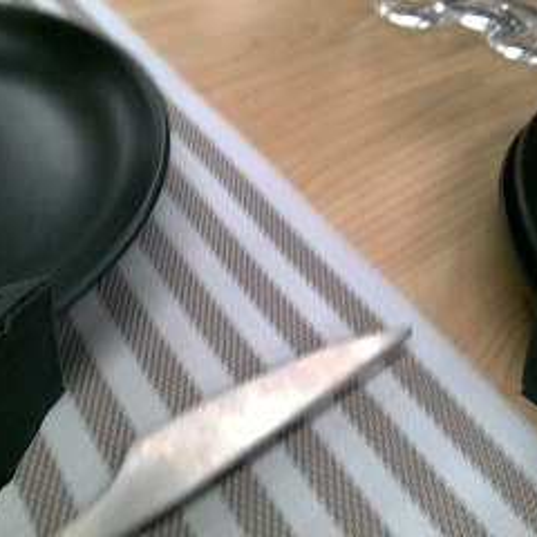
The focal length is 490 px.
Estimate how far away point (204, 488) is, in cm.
13.6
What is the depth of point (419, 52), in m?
0.294
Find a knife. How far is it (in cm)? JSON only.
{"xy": [245, 430], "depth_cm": 14.1}
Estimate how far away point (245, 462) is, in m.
0.141
